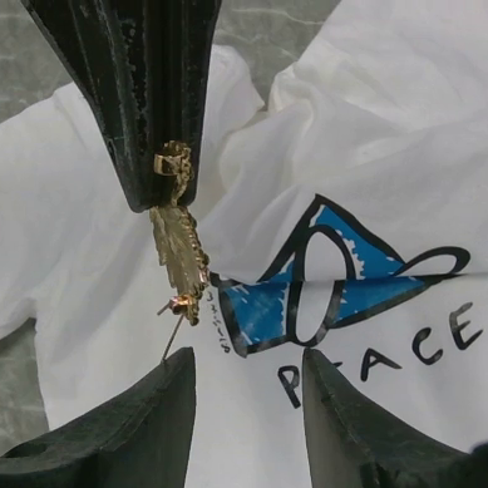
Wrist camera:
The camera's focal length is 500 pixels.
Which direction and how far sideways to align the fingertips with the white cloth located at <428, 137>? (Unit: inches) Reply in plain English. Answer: Lining my fingers up with the white cloth located at <428, 137> takes a sideways move of 4.2 in to the right.
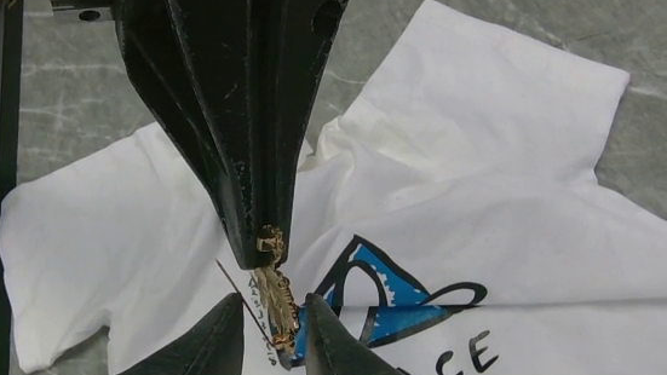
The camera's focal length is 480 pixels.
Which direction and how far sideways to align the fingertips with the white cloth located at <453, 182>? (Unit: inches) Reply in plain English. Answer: Lining my fingers up with the white cloth located at <453, 182> takes a sideways move of 5.0 in to the right.
